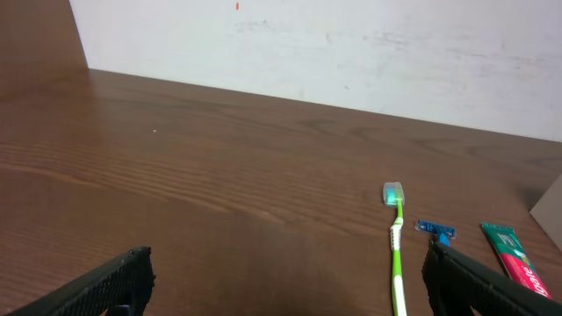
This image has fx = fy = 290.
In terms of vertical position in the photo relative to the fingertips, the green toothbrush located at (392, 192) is further up.
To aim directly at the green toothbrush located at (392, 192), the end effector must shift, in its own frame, down.
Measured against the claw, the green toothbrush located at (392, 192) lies right.
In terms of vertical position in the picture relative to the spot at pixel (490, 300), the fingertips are further up.
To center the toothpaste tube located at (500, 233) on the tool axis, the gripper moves 24.7 cm right and 14.5 cm down.
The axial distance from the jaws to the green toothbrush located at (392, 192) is 23.4 cm.
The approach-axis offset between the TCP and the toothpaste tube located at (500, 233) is 18.0 cm.
